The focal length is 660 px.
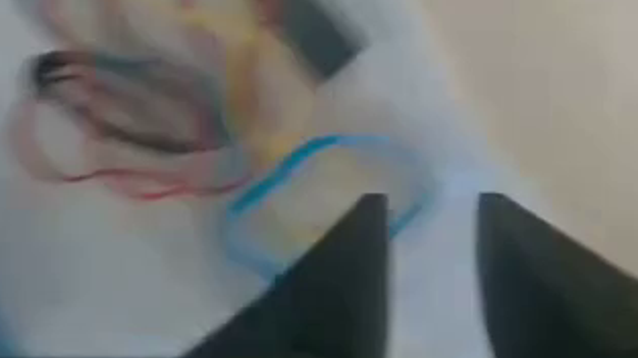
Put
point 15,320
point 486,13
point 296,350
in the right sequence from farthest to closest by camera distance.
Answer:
point 15,320 > point 486,13 > point 296,350

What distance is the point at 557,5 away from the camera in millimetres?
218

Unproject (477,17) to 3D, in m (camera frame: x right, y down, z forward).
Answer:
(0.054, -0.055, 0.219)

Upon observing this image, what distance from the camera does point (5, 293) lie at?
23.8cm

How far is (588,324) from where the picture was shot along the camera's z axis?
6.6 centimetres

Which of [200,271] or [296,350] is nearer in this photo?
[296,350]

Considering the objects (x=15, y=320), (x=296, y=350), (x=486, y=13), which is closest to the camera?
(x=296, y=350)

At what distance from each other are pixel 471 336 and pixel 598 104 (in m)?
0.094

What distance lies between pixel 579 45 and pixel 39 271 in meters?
0.202

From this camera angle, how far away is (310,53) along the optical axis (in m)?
0.220

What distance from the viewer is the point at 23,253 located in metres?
0.235

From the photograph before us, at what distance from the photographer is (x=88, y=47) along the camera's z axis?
22.2cm

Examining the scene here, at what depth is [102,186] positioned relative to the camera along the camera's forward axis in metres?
0.230

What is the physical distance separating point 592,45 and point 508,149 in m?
0.046

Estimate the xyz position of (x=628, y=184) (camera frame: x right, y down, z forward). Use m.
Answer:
(0.110, 0.002, 0.229)

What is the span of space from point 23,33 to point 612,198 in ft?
0.687

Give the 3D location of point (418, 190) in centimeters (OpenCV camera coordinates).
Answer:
(3.5, 0.4, 22.9)

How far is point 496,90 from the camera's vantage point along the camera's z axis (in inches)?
8.80

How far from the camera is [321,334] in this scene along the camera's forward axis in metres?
0.064

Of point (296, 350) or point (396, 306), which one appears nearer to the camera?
point (296, 350)

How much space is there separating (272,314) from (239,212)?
0.164 metres

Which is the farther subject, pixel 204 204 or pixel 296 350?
pixel 204 204

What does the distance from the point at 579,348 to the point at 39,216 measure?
204 millimetres
